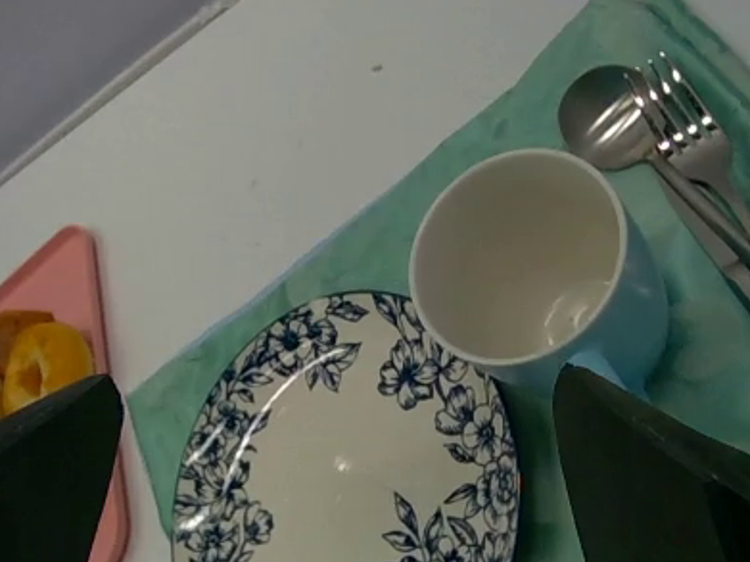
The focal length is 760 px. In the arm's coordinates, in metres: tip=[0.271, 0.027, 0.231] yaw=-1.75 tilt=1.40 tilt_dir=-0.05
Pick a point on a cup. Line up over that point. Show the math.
Cup: at (532, 275)
Where the gripper would land: (657, 532)
Offset right in the picture ~ -0.020 m
Offset up in the picture ~ 0.101 m
Picture right, in the arm's axes = (cos(yaw), sin(yaw)) = (cos(-1.75), sin(-1.75)) = (-0.178, -0.984)
Picture up, in the arm's axes = (-sin(yaw), cos(yaw)) = (0.984, -0.178)
Move = offset right * picture right + offset up * picture up = -0.020 * (-0.178, -0.984) + 0.101 * (0.984, -0.178) = (0.103, 0.002) m
Target = tip + move = (0.271, 0.027) + (0.103, 0.002) = (0.374, 0.029) m
Length of the move = sqrt(0.103**2 + 0.002**2) = 0.103 m
Already lined up (within 0.02 m)? 0.103 >= 0.02, so no
